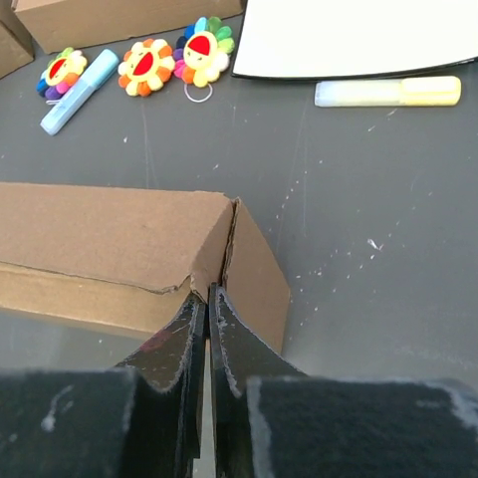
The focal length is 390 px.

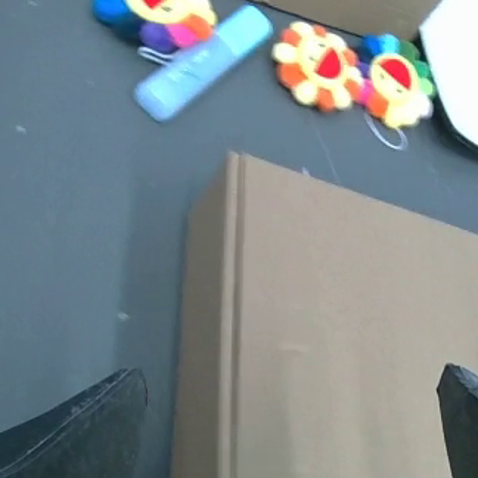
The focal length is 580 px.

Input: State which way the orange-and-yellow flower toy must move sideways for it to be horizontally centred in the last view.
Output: left
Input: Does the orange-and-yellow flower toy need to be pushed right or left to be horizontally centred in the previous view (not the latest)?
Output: right
